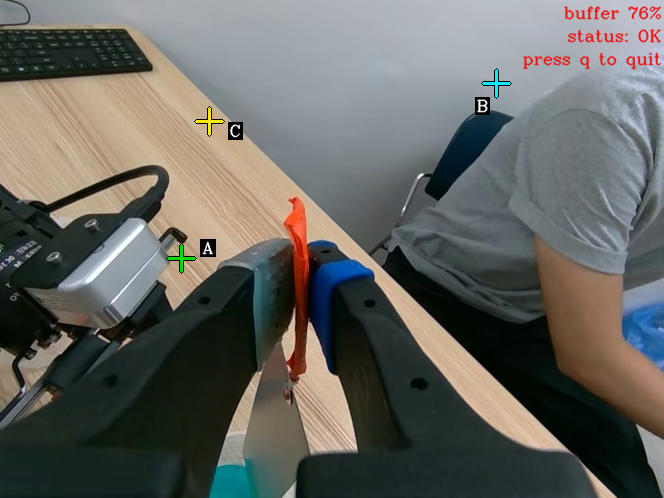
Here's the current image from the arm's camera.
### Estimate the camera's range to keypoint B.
I'd estimate 86.7 cm.

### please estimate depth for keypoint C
65.8 cm from the camera.

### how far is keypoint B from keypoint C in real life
Roughly 60.8 cm in a straight line.

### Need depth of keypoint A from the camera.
Approximately 47.7 cm.

